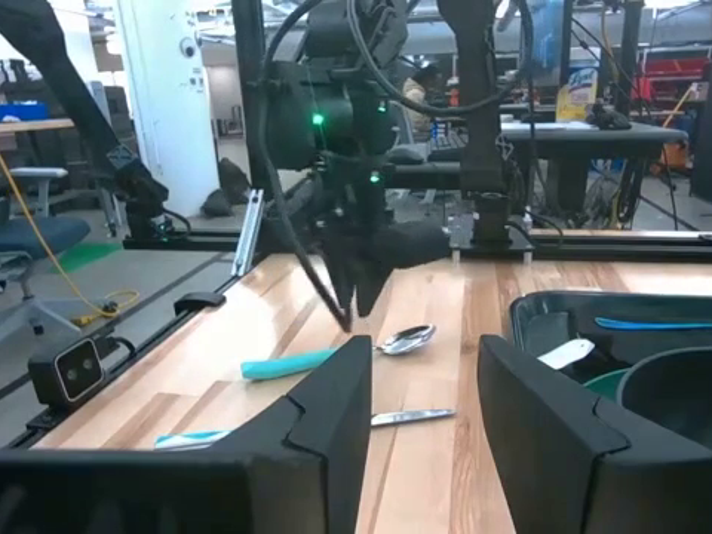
**Question:** Range to pixel (25, 328)? In centimetres, please. Leave out the unit.
**Answer:** 249

**Question:** For pixel (565, 205) and pixel (343, 463), which is farther from the camera?
**Answer:** pixel (565, 205)

**Question:** At what distance from the camera does pixel (83, 436) appear? In centimetres, please. Leave out the unit.
**Answer:** 38

**Question:** Which of pixel (571, 324) and pixel (424, 479) is at the front, depth-wise?
**Answer:** pixel (424, 479)

**Question:** How far away from the viewer does pixel (168, 368) sit? In centimetres, please. Leave out the unit.
**Answer:** 48

**Question:** Estimate how far pixel (83, 436) lies from pixel (571, 324) in the physical scene. In centimetres, please. Leave out the unit.
**Answer:** 47

**Question:** Measure the straight-line distance from pixel (565, 205) to pixel (343, 463). In centimetres, please. Leave out the unit.
**Answer:** 136

